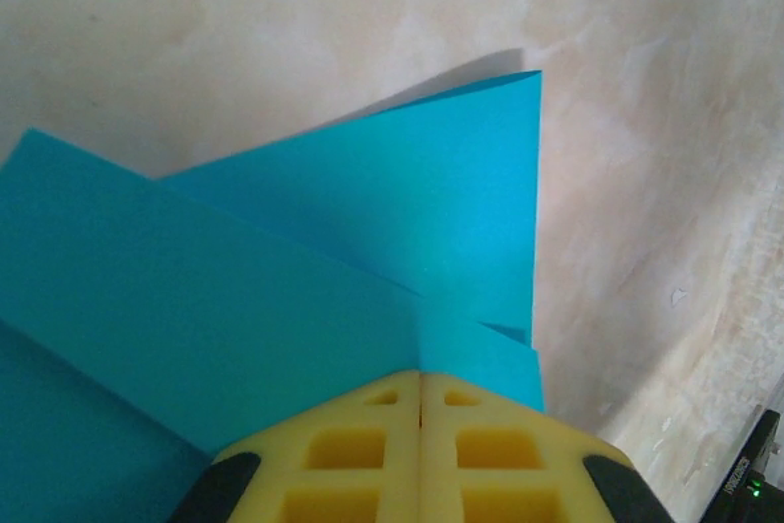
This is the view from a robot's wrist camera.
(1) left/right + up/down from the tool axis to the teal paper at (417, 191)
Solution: Left 0.1 centimetres; up 4.0 centimetres.
